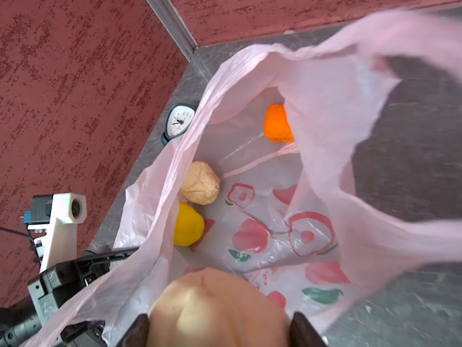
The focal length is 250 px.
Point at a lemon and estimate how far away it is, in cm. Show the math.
Location: (189, 226)
Edges: (185, 246), (193, 208)
Size in pixels = √((193 - 185)² + (246 - 208)²) = 39 px
True size ≈ 5.9 cm
Distance from the camera = focal length × true size / size in pixels = 250 × 5.9 / 39 = 37.8 cm
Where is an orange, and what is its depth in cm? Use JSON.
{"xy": [277, 131], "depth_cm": 37.8}
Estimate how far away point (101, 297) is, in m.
0.23
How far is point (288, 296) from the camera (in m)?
0.25
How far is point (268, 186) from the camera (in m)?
0.40
